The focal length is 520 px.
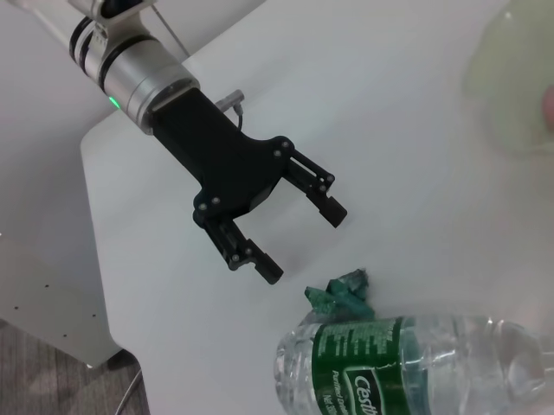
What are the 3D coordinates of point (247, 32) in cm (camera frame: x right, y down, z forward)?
(-5.0, -24.8, 74.0)

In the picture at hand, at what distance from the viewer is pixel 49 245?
896 mm

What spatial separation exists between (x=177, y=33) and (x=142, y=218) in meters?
0.326

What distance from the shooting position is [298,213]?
0.476 metres

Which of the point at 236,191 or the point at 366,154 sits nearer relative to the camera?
the point at 236,191

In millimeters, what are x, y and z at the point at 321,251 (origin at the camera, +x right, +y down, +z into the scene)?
(32, 36, 437)

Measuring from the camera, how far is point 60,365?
150.0cm

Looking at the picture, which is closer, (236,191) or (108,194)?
(236,191)

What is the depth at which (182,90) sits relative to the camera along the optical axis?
15.39 inches

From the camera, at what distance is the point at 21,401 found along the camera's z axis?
4.879 feet

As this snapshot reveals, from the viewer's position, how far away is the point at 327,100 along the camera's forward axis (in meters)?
0.559

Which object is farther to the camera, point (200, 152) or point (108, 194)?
point (108, 194)

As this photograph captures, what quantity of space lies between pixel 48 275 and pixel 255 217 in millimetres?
769

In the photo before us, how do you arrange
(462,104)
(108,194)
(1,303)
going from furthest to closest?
(1,303)
(108,194)
(462,104)

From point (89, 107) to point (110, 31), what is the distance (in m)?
0.422

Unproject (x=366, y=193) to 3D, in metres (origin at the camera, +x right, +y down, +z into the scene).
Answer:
(0.073, -0.013, 0.454)

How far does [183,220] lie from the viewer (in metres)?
0.548

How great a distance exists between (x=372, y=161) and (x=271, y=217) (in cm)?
10.7

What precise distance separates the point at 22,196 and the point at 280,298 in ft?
1.838

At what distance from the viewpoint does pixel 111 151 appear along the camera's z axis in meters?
0.710

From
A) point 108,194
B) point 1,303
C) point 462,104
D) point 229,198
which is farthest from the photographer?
point 1,303

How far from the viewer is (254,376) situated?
0.394 metres

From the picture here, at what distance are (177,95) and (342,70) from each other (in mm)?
248
